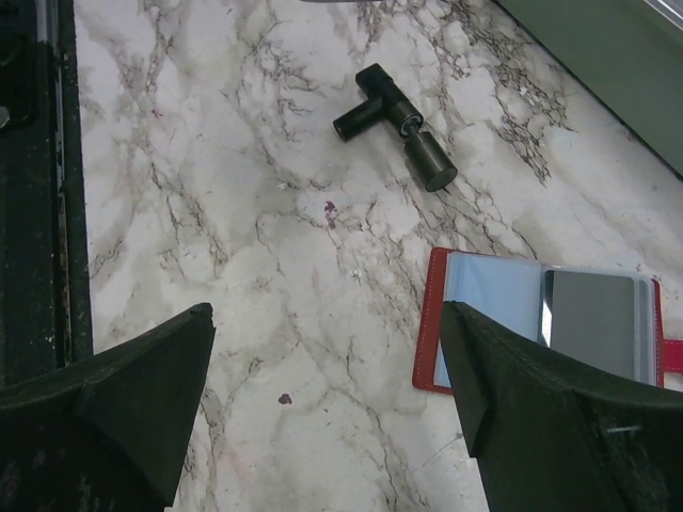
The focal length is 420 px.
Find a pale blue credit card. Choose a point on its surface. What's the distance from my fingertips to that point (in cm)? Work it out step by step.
Where the fingertips would meet: pixel (328, 313), depth ≈ 14.9 cm
Pale blue credit card: pixel (502, 287), depth ≈ 29.3 cm
Forward = object depth - fingertip depth = 29.3 - 14.9 = 14.4 cm
Right of the fingertips ≈ 11.6 cm
Down from the fingertips ≈ 0.0 cm
Straight-line distance = √(forward² + right² + down²) = √(14.4² + 11.6² + 0.0²) = 18.5 cm
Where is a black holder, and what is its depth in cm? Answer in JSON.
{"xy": [387, 104], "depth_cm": 33.9}
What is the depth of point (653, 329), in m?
0.269
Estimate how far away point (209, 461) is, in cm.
28.8
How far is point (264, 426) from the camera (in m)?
0.292
